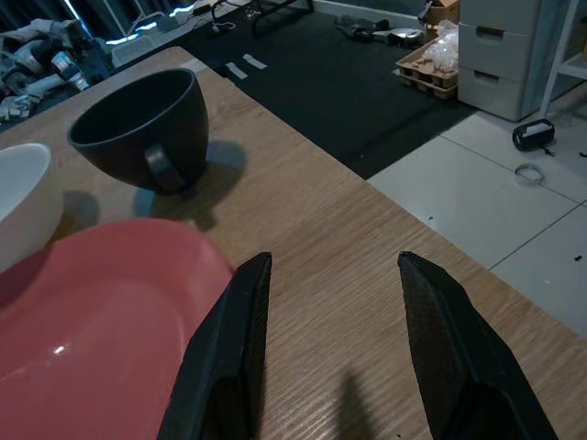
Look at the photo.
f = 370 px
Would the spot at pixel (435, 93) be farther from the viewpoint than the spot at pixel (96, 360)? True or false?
True

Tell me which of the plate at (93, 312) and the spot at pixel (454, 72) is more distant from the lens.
The spot at pixel (454, 72)

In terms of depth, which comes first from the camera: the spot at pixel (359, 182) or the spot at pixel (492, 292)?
The spot at pixel (492, 292)

